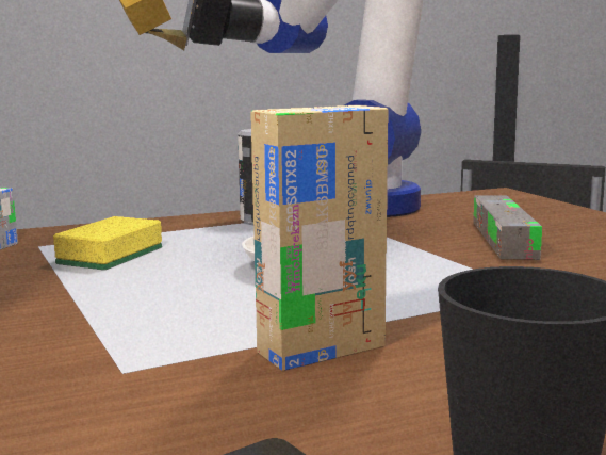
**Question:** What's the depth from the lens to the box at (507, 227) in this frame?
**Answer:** 79 centimetres

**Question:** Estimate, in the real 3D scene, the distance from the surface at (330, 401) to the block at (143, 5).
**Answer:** 86 centimetres

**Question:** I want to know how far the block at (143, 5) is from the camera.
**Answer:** 115 centimetres

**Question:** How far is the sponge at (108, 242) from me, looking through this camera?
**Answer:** 78 centimetres

